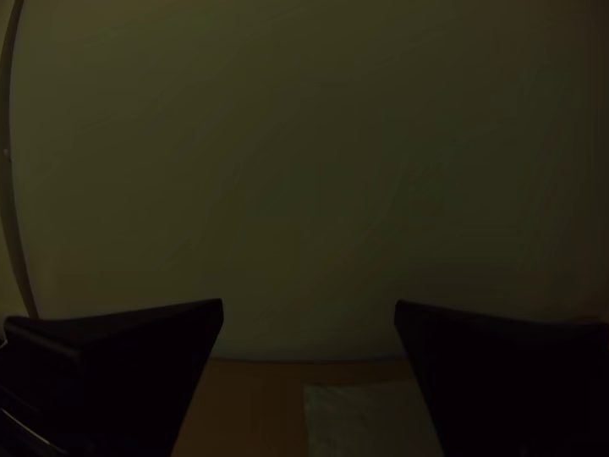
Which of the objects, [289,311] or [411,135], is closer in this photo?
[411,135]

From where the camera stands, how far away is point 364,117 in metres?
0.32

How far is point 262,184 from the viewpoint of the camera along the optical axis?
33.8 centimetres

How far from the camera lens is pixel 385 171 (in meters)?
0.33

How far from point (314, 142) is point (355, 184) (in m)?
0.07

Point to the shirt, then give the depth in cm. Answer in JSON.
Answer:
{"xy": [370, 419], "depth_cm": 32.5}

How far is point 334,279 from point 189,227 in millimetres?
198

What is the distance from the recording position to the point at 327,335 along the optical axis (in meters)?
0.40

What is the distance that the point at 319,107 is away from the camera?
1.027 ft

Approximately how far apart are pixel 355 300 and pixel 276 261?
11.9 cm

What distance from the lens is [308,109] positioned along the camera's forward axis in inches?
12.36

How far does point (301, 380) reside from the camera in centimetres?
38.4

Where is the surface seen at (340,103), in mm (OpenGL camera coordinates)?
(41, 143, -312)

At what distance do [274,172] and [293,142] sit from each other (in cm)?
4.1

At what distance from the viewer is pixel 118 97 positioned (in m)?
0.31

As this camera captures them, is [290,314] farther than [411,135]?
Yes

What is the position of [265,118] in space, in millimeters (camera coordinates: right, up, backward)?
(-45, 126, -317)
